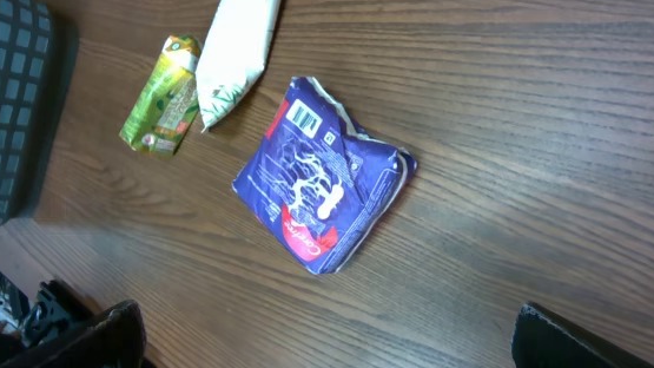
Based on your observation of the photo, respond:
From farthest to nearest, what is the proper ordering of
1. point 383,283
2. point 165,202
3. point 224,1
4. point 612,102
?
point 165,202, point 224,1, point 383,283, point 612,102

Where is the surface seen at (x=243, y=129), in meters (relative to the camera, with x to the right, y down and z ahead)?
(-0.093, -0.061, 0.425)

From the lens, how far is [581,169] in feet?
0.921

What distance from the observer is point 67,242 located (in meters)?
0.573

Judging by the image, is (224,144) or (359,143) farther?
(224,144)

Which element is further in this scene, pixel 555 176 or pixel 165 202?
pixel 165 202

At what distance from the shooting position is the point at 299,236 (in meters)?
0.323

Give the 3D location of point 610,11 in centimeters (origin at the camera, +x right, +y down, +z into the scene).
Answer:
(20.7, -12.6, 27.5)

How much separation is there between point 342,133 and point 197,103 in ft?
0.714

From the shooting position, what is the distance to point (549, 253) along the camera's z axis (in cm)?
28.8

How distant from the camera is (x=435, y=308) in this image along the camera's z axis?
0.325 meters

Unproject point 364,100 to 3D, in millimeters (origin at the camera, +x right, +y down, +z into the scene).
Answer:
(36, -78, 360)

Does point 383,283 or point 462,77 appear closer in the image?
point 462,77

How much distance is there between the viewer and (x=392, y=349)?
34.2 centimetres

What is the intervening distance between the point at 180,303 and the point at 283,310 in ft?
0.488

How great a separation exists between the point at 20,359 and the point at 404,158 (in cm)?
27.8

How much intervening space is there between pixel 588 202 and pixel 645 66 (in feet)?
0.334

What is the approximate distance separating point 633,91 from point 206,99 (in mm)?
361

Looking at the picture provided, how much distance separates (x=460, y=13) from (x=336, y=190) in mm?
185

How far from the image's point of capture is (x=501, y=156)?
1.003ft

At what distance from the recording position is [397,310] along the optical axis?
0.340 metres

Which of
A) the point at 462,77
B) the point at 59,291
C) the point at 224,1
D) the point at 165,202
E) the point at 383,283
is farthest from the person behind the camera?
the point at 59,291

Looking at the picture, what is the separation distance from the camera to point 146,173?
1.628 ft
